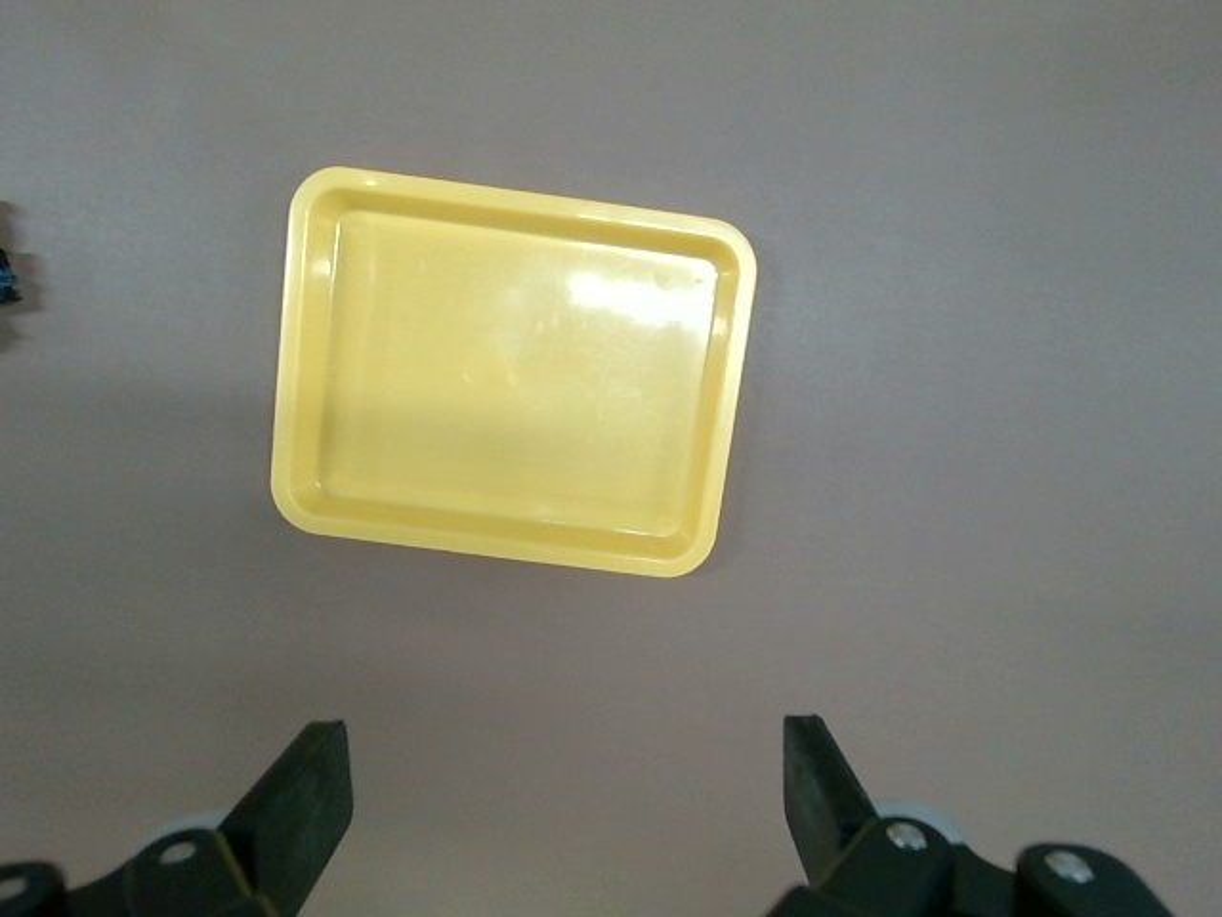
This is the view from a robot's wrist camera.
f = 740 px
To pick up the yellow tray at (x=510, y=363), how wide is it across in millimeters? Use a full sentence.
The yellow tray at (x=510, y=363) measures 330 millimetres across.
